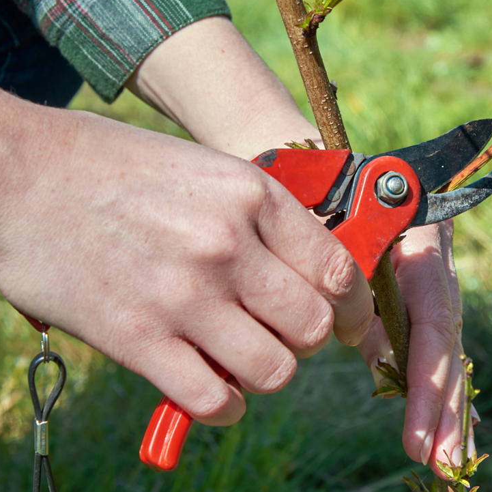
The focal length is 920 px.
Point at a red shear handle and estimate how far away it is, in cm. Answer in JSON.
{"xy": [353, 235], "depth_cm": 35.5}
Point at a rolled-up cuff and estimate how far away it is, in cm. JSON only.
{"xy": [127, 3], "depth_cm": 43.3}
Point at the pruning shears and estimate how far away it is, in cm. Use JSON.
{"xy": [358, 220], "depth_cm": 35.7}
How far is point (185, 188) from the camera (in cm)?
29.8
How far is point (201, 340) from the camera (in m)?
0.308
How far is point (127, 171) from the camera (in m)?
0.298
